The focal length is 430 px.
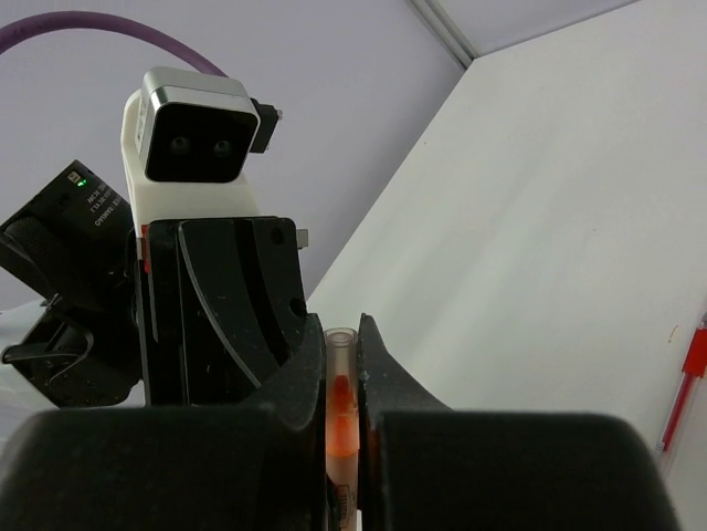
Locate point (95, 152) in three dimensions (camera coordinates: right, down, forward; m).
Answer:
(-0.369, -0.164, 0.616)

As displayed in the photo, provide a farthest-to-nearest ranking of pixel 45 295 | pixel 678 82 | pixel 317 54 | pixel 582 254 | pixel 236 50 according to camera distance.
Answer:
1. pixel 317 54
2. pixel 236 50
3. pixel 678 82
4. pixel 582 254
5. pixel 45 295

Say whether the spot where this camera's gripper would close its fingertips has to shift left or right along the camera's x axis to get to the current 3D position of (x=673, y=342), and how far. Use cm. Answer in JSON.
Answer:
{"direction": "right", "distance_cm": 21.3}

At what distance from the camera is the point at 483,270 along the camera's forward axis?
454 millimetres

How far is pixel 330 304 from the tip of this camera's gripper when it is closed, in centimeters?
51.7

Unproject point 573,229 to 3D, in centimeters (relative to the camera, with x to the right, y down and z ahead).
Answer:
(20.4, -3.4, 39.4)

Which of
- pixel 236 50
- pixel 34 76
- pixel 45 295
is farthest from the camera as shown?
pixel 236 50

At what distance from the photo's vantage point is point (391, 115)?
796 millimetres

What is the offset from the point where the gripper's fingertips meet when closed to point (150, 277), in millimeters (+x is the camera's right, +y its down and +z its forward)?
(-78, -16, 23)

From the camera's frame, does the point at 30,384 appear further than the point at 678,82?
No

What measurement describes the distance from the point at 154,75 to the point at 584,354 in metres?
0.326

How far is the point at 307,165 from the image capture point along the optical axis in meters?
0.750

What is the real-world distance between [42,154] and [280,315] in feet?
1.986

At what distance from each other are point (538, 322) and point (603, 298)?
55mm

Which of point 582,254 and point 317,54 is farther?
point 317,54

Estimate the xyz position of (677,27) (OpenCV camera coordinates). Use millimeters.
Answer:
(337, -247, 443)

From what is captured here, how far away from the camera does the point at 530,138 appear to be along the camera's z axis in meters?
0.521

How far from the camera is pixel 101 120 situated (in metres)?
0.611

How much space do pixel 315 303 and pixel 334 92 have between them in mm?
364

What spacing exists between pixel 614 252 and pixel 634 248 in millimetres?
15

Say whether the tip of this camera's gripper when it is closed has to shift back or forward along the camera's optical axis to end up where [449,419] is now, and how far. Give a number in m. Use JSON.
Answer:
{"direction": "back", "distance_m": 0.114}

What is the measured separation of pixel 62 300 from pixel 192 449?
0.243m

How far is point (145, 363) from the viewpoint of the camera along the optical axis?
18.2 centimetres

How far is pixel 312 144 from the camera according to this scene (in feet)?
2.447

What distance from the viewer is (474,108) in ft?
2.209

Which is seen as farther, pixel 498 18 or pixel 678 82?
pixel 498 18

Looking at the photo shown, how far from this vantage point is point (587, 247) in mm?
373
